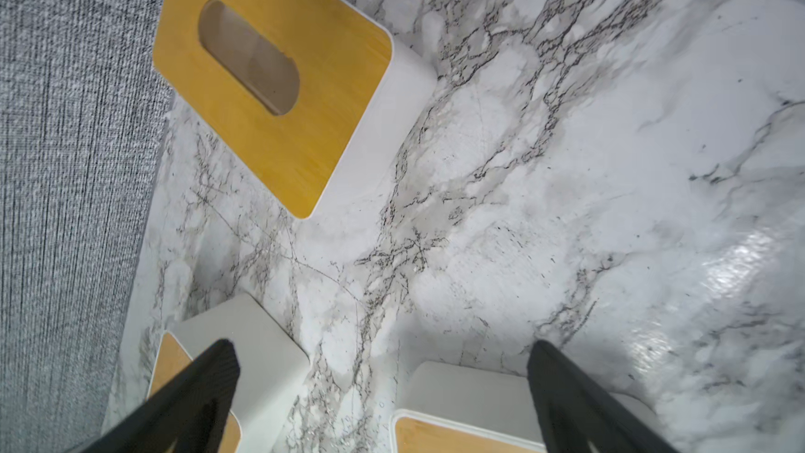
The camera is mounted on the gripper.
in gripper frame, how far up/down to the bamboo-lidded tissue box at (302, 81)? Go 0.055 meters up.
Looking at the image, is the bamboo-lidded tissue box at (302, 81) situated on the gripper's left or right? Left for the bamboo-lidded tissue box at (302, 81).
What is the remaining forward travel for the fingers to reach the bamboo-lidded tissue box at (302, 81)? That'd be 0.143 meters.
